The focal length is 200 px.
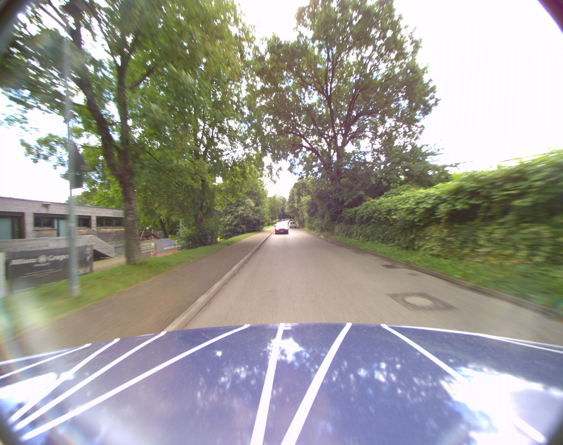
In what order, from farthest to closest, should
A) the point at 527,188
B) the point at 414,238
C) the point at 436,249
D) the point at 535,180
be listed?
the point at 414,238
the point at 436,249
the point at 527,188
the point at 535,180

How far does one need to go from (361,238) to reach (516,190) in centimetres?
793

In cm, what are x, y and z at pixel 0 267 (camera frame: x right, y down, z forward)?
(-1101, 168, 773)

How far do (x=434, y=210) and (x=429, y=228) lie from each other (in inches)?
28.9

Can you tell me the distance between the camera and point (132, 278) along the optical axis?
5546 mm

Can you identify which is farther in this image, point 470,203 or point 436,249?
point 436,249

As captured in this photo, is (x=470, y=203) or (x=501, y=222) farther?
(x=470, y=203)

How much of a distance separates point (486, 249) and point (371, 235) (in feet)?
19.8

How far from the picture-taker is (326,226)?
19535mm

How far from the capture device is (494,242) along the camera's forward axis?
449 cm

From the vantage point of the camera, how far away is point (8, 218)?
11664 millimetres

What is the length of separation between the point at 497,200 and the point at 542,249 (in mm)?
1266

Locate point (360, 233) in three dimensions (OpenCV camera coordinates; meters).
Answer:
(4.80, 0.57, 12.16)

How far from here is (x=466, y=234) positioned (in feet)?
17.2

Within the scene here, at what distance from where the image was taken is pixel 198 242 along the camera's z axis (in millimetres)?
13234

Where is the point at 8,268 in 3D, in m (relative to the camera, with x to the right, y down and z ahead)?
(-10.95, 1.73, 7.90)

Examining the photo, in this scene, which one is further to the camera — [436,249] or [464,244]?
[436,249]

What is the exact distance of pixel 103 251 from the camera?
16639 millimetres

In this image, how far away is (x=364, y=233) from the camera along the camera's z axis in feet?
37.9

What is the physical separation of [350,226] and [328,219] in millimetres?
5092

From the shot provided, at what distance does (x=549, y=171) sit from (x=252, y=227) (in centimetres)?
2649

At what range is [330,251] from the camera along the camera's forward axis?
1110 centimetres

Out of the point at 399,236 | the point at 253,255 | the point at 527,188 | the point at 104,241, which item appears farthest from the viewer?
the point at 104,241
